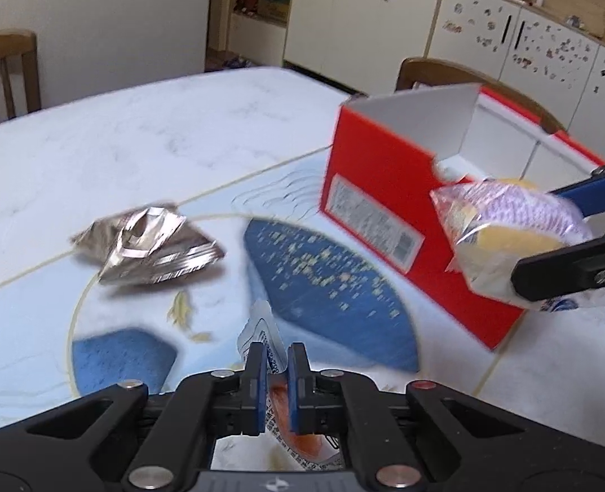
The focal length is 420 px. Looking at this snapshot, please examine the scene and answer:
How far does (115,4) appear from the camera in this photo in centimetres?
98.3

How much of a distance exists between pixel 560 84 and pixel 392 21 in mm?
949

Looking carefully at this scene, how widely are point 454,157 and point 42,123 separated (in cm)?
55.5

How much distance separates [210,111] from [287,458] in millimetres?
453

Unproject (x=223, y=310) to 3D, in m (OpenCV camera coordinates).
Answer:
(-0.055, 0.045, 0.291)

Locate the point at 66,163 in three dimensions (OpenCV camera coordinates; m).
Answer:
(-0.252, -0.090, 0.397)

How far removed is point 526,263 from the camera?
14.1 cm

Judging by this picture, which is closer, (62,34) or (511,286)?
(511,286)

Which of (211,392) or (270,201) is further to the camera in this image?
(270,201)

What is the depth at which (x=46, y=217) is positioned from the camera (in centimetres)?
33.0

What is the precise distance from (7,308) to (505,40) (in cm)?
210.1

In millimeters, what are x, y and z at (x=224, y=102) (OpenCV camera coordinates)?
(-109, -204, 568)

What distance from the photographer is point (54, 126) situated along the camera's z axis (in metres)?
0.45

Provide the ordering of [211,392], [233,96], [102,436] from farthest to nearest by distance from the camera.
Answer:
[233,96] → [211,392] → [102,436]

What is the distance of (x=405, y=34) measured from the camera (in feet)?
6.57

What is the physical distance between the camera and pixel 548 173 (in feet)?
1.52

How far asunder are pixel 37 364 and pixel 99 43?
1123 millimetres

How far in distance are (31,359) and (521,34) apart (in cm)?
210.3

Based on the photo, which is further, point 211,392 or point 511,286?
point 511,286

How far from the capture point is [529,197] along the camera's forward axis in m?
0.15

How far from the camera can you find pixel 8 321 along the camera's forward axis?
0.24 m

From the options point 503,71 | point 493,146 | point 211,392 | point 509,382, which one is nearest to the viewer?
point 211,392

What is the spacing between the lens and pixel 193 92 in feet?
1.91
